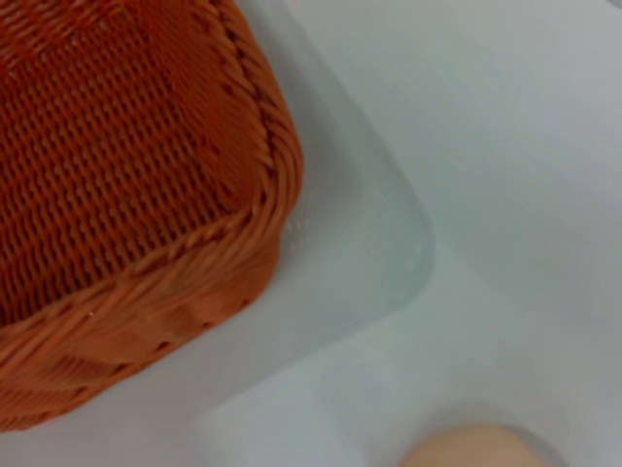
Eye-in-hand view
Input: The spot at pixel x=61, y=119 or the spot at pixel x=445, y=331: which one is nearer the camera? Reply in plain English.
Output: That would be the spot at pixel x=445, y=331.
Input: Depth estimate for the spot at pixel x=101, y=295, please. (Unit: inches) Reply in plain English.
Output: Somewhere near 7.8 in.
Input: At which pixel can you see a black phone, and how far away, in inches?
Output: I'd need a view that shows the black phone, and this one doesn't.
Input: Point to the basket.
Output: x=146, y=195
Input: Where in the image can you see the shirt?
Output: I can't tell, because I don't see any shirt.
